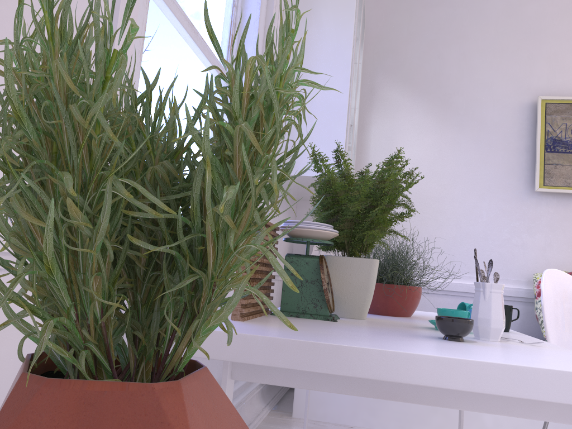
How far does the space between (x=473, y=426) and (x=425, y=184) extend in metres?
1.55

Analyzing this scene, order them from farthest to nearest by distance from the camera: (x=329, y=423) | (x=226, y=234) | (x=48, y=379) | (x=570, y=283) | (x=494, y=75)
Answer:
(x=494, y=75), (x=329, y=423), (x=570, y=283), (x=226, y=234), (x=48, y=379)

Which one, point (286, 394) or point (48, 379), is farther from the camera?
point (286, 394)

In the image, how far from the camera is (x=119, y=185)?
211 millimetres

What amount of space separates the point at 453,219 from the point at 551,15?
60.6 inches

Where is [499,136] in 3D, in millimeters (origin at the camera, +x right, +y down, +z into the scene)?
(1422, -522, 3296)

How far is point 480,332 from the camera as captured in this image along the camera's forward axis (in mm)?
1121

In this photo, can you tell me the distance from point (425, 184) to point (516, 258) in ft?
2.44

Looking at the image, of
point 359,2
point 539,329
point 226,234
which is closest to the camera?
point 226,234

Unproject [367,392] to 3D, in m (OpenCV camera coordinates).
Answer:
(0.15, 0.32, 0.90)

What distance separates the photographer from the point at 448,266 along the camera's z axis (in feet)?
10.6

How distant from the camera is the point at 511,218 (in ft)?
10.5

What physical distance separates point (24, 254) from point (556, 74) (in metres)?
3.74

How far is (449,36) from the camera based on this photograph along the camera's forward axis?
3.45 metres

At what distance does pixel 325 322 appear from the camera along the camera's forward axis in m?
1.23

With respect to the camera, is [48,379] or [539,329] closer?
[48,379]

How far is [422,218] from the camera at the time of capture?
3.31 meters

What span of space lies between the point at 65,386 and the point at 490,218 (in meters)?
3.35

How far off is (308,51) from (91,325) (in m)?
2.56

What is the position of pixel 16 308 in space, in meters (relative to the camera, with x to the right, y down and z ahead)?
(-0.45, 0.16, 0.83)

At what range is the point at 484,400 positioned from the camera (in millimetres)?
859

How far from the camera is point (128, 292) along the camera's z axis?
277 mm

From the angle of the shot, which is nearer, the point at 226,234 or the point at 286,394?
the point at 226,234
